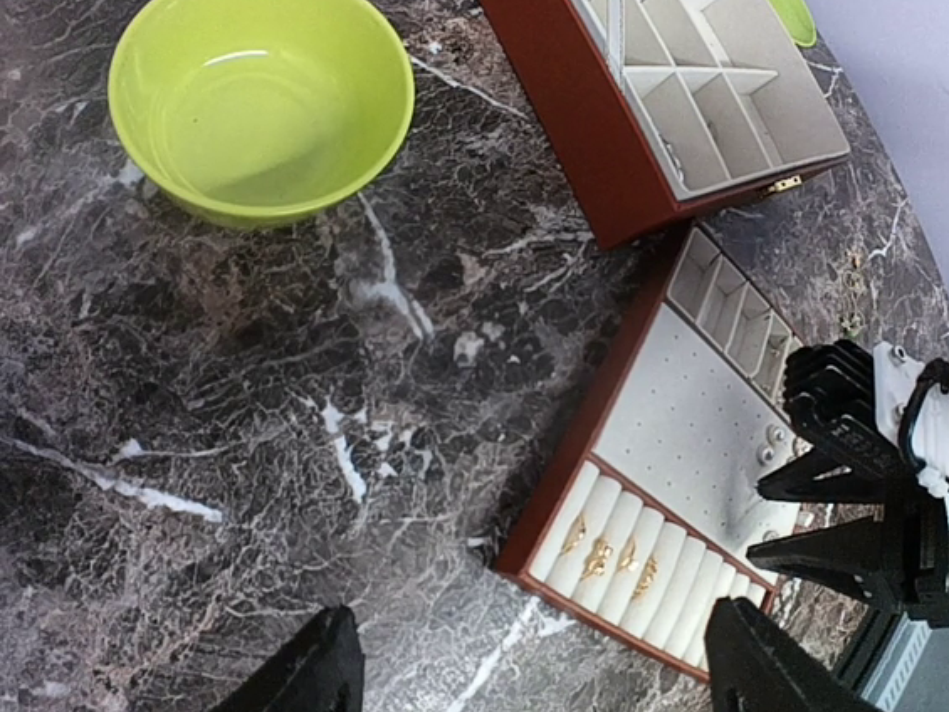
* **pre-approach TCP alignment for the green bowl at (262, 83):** left by 4 inches, then up by 4 inches
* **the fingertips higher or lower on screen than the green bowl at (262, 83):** lower
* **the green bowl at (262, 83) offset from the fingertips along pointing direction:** 7 inches
